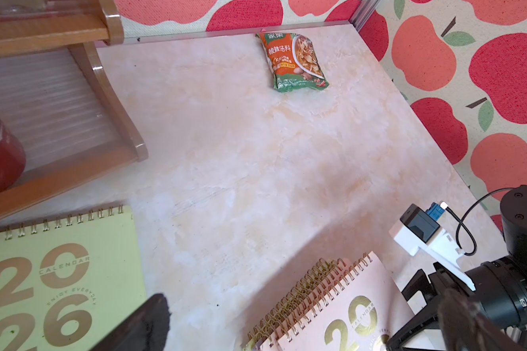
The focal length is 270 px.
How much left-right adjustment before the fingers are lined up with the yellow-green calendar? The sideways correction needed to align the end effector with the yellow-green calendar is 23.9 centimetres left.
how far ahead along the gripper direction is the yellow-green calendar Projected onto the approach axis, the distance from the fingertips to the yellow-green calendar comes to 9.7 centimetres.
